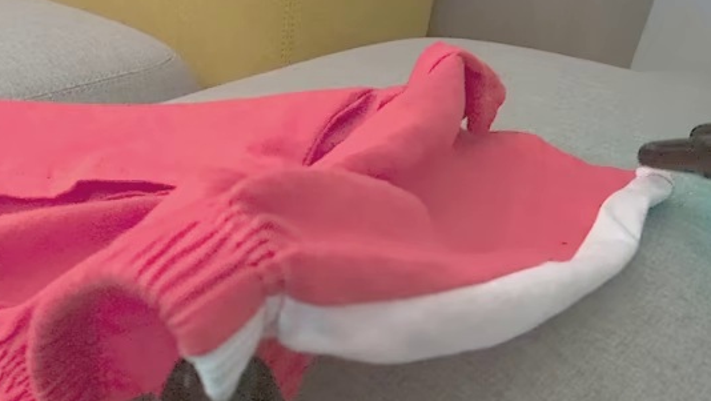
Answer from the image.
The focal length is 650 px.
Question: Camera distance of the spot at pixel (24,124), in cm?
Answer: 25

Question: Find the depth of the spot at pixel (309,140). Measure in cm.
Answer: 26

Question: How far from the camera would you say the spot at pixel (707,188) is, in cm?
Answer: 37

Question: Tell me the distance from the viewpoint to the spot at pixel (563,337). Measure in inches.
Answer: 9

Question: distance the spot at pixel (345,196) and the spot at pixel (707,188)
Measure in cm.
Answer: 27

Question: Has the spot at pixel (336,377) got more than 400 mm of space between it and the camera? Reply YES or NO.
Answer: NO

